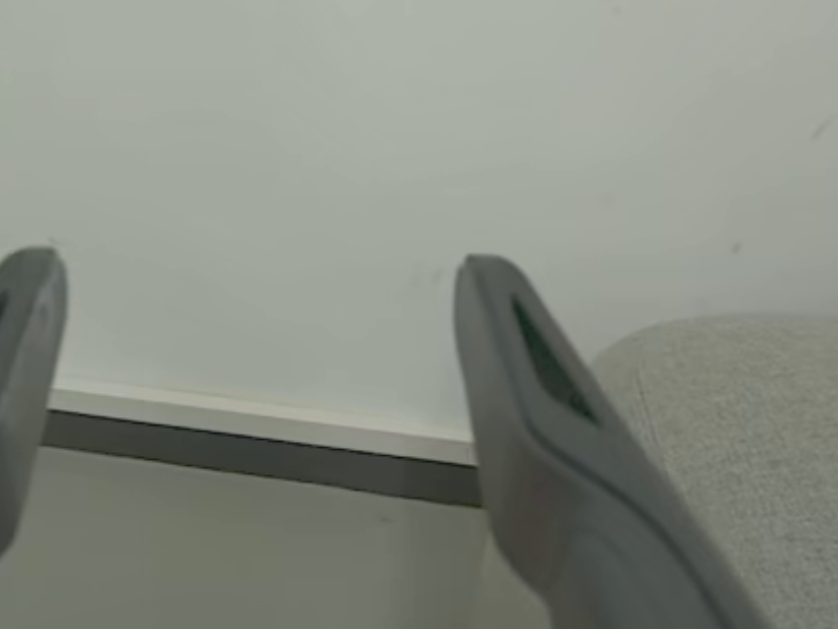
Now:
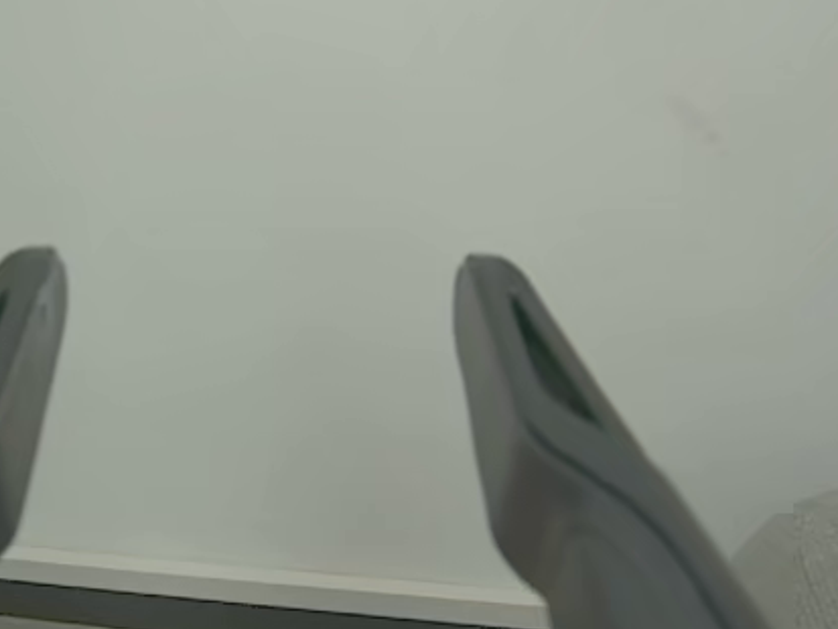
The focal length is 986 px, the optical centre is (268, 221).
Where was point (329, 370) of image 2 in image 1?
[216, 195]
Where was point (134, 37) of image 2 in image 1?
out of view
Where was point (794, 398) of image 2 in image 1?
[654, 250]
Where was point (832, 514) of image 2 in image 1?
[670, 335]
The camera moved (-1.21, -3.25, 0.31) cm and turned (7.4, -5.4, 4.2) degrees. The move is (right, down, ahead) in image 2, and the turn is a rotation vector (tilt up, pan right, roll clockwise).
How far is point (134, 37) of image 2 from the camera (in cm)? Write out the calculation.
In image 1: out of view, so can't triangulate
Depth ≈ 64.5 cm
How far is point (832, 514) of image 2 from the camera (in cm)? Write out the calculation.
In image 1: (670, 335)
Lens distortion: too large to triangulate
Depth ≈ 41.7 cm
